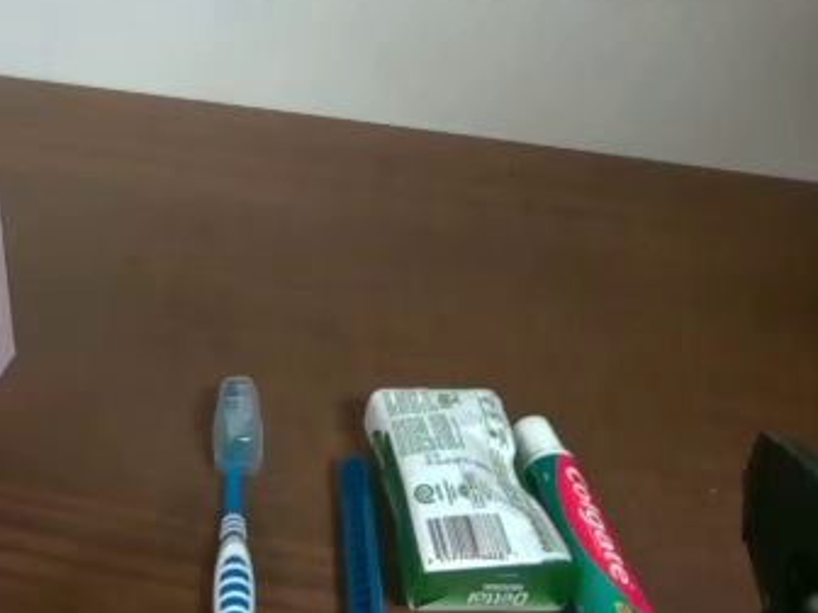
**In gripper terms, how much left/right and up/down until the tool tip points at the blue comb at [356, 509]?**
Right: 1.8 cm, then down: 15.1 cm.

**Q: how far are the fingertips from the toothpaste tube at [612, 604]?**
Roughly 21.0 cm.

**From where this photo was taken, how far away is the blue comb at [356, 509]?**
Roughly 28.9 cm.

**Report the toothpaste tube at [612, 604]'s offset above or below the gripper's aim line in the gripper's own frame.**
Down: 15.2 cm.

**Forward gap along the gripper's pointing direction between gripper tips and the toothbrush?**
Roughly 16.9 cm.

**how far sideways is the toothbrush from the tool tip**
Left: 2.6 cm.

